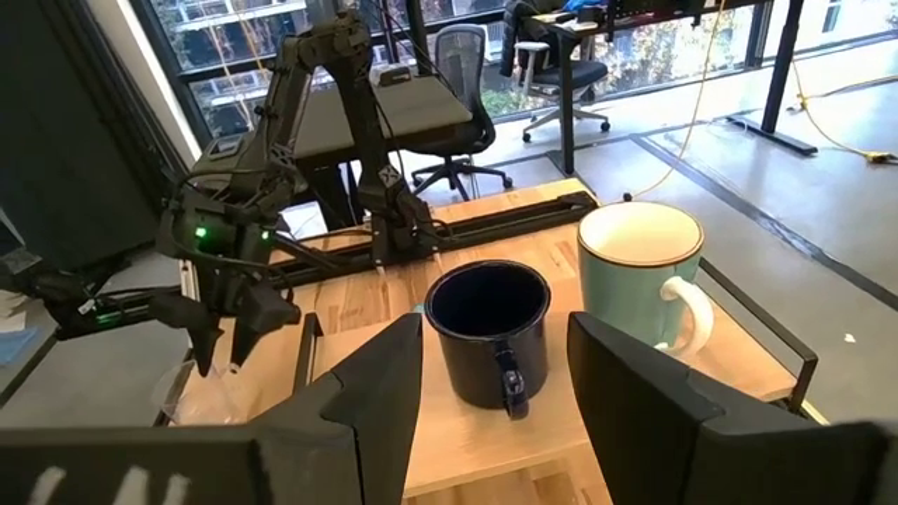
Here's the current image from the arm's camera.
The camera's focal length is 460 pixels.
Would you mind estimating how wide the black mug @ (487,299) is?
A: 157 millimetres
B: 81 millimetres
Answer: B: 81 millimetres
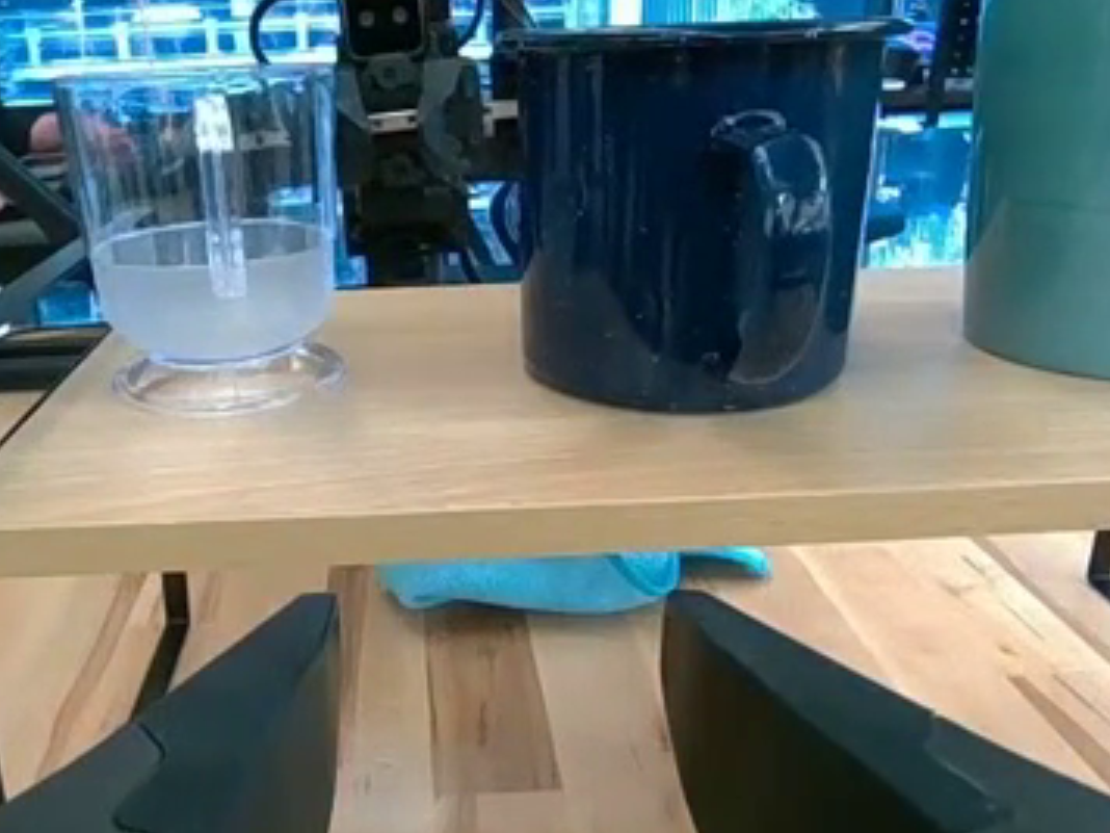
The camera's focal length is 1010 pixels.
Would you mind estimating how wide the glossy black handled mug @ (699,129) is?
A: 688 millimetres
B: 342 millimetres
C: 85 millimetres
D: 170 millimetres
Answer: C: 85 millimetres
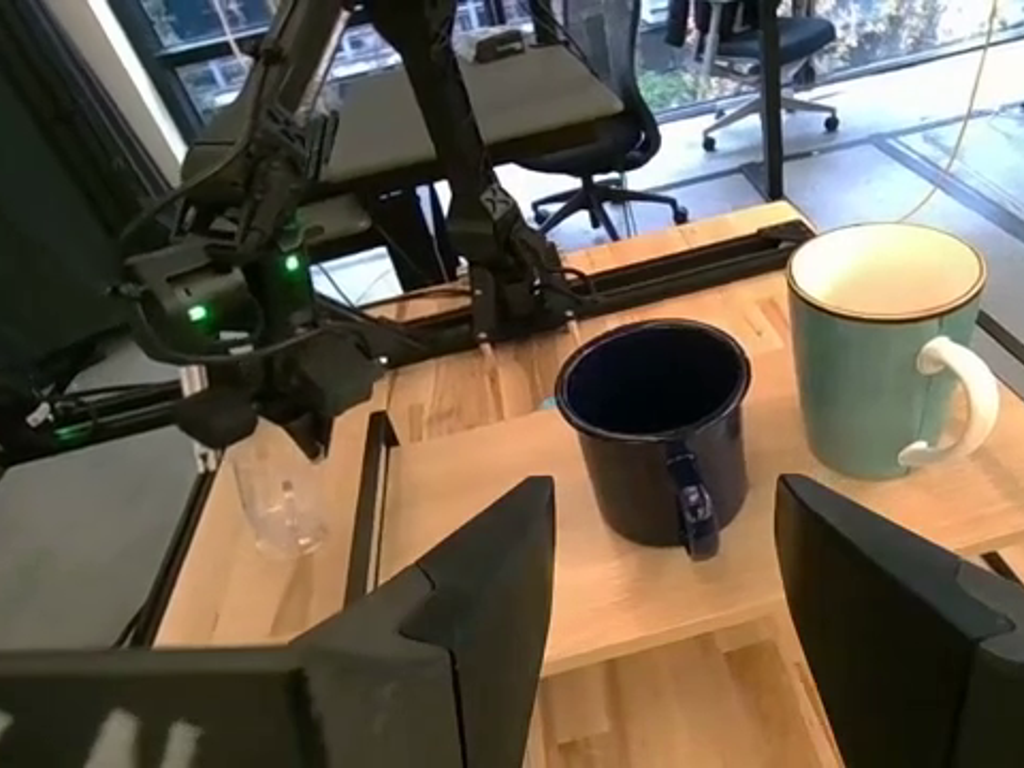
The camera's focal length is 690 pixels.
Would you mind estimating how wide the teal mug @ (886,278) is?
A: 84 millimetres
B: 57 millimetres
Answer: A: 84 millimetres
